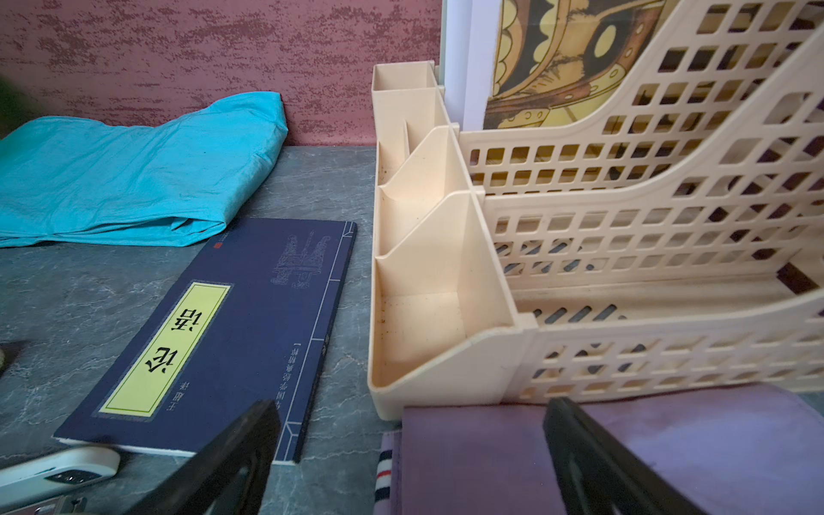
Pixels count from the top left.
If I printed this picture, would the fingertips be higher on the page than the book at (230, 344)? no
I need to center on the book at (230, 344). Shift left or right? left
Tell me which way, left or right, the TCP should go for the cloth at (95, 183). left
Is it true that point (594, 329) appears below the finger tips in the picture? no
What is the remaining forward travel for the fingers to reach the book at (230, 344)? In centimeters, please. 9.4
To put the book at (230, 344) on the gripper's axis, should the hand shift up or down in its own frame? down
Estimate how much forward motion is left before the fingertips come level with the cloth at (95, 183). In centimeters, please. 25.7
